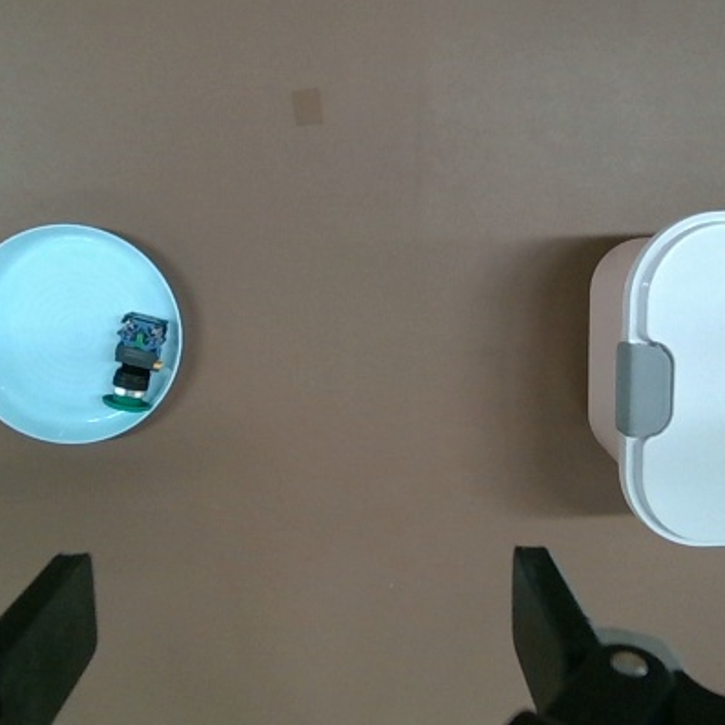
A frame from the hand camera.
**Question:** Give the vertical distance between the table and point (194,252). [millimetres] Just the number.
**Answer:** 0

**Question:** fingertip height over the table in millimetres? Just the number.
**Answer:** 455

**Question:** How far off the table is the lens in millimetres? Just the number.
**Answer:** 612

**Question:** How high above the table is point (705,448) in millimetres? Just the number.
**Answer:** 157

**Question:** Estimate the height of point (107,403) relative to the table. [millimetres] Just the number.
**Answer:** 23

